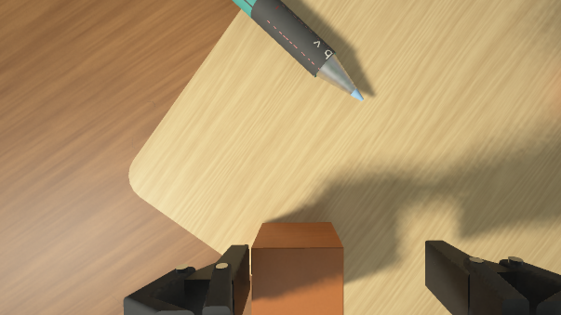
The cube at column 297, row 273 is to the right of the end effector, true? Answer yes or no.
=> no
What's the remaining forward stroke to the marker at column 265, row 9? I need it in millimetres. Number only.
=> 17
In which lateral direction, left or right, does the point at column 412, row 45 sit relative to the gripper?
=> right
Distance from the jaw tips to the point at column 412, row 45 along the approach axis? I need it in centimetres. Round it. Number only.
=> 3
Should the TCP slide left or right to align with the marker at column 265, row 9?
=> left
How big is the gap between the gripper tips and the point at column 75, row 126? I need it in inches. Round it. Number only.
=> 7
